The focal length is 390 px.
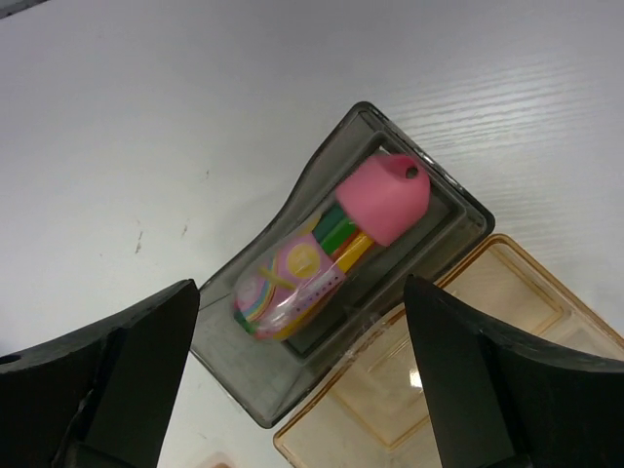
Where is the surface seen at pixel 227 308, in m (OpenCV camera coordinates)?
(-0.049, 0.041, 0.221)

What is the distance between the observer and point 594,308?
20.8 cm

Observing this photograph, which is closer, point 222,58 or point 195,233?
point 222,58

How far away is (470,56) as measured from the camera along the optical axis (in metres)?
0.208

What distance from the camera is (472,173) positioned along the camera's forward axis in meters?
0.216

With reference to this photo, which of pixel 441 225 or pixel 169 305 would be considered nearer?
pixel 169 305

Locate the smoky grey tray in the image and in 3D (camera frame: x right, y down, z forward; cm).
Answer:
(249, 385), at (-3.5, 8.0, 20.8)

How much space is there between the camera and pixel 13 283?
33.8 centimetres

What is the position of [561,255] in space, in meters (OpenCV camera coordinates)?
(0.136, 0.010, 0.209)

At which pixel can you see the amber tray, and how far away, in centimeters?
[526,304], 21.2 centimeters

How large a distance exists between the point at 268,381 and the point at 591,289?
183 mm

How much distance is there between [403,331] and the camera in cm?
23.4

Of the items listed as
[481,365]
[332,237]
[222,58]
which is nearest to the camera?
[481,365]

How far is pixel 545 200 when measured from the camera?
0.682 ft

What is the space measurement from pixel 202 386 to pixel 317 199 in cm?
18.5

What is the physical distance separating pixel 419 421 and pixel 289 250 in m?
0.144

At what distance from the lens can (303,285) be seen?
0.204m

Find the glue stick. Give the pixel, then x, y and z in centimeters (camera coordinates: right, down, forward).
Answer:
(331, 249), at (0.9, 0.6, 19.6)

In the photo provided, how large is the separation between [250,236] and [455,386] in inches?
7.39

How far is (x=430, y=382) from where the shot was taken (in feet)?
0.391
